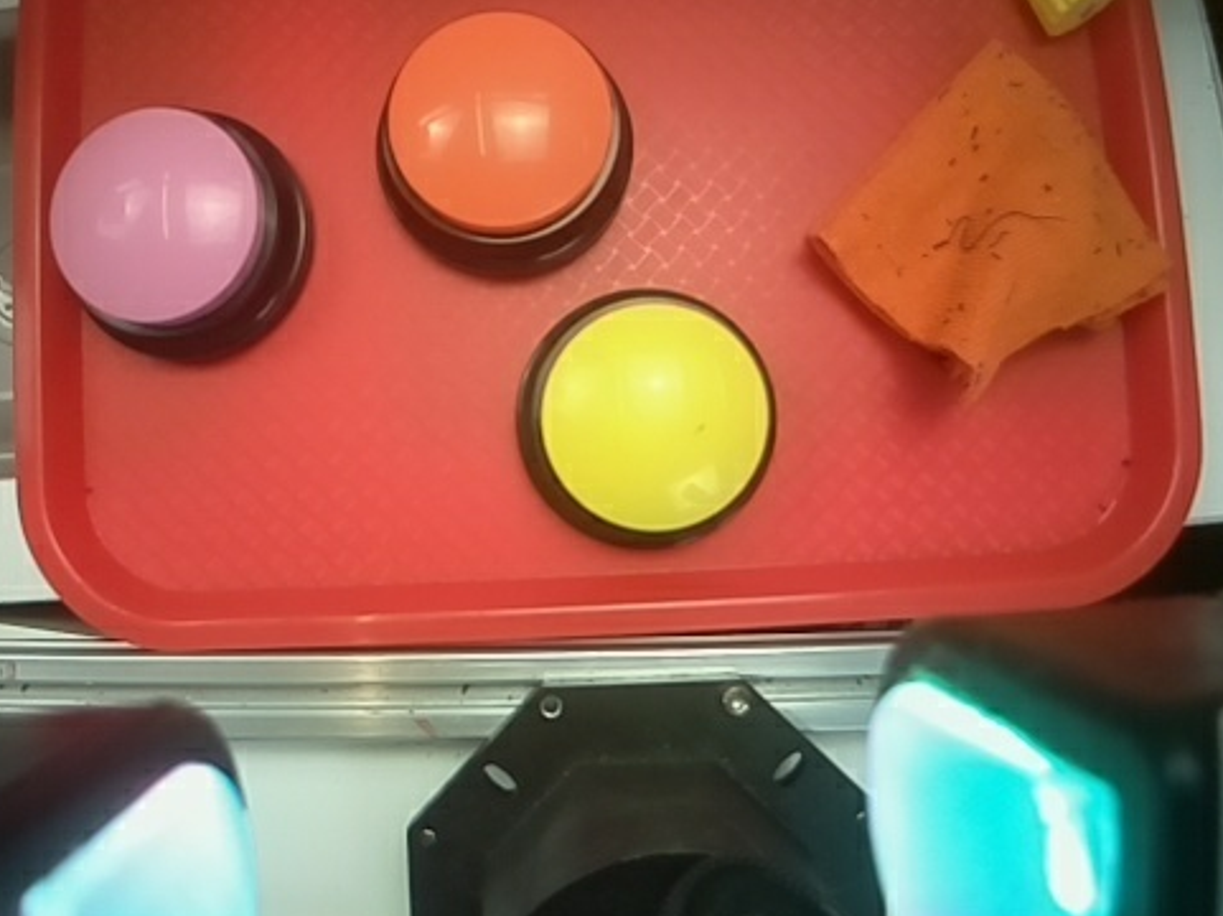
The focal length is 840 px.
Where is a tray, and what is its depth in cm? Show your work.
Pixel: (306, 568)
Endpoints: (17, 242), (1179, 234)
Size in pixels = √((1179 - 17)² + (242 - 234)²) = 1162 px
Real size ≈ 40.8 cm
Depth = focal length · real size / size in pixels = 840 · 40.8 / 1162 = 29.5 cm
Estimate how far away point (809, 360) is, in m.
0.295
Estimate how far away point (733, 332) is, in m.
0.264
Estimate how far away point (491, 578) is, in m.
0.289
